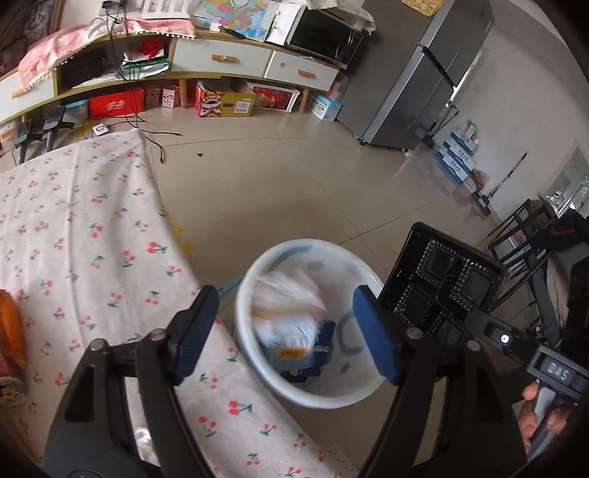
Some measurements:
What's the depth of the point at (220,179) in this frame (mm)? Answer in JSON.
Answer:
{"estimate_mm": 719}
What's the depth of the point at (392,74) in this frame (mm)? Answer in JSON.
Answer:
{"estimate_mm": 1006}
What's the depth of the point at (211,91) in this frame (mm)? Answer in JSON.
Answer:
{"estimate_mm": 864}
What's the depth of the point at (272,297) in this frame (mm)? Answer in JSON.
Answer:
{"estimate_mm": 210}
